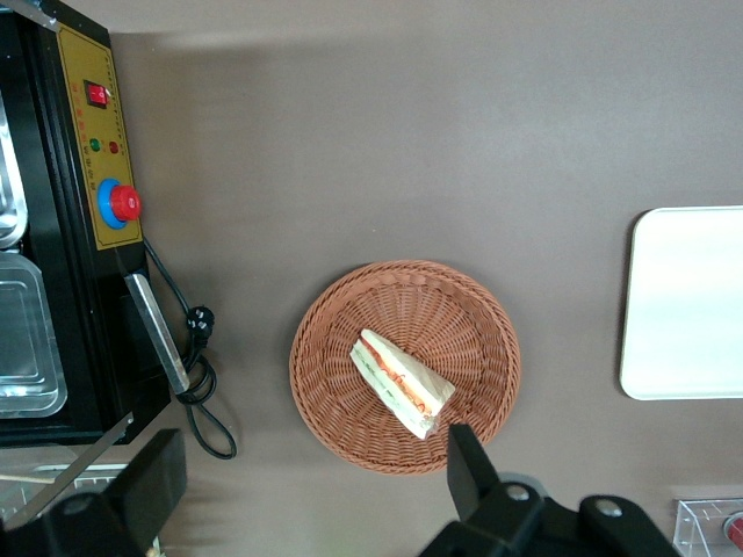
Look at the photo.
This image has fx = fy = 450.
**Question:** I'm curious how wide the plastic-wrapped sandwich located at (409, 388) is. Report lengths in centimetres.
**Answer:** Close to 6.7 cm.

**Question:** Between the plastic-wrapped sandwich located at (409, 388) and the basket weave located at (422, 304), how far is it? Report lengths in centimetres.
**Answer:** Straight line: 11.7 cm.

